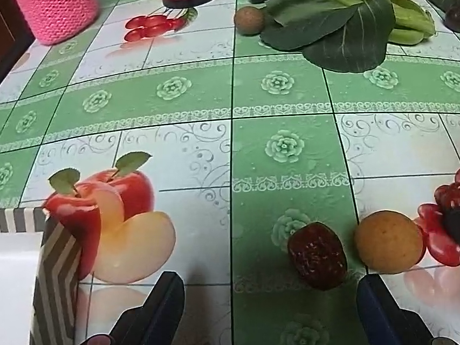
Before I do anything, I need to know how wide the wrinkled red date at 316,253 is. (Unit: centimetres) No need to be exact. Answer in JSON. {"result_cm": 2}
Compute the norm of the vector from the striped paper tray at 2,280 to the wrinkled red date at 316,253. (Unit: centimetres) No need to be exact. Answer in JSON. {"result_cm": 16}
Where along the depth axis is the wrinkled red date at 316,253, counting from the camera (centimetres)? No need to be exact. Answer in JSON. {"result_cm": 13}
